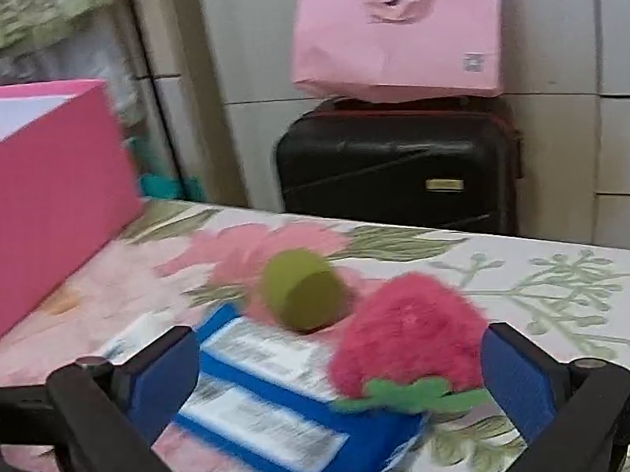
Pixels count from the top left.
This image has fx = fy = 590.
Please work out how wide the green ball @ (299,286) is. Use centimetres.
about 3.6 centimetres
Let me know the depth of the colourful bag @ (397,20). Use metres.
about 0.813 metres
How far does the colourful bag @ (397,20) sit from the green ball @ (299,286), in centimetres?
about 61.9 centimetres
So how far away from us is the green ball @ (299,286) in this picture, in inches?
about 11.1 inches
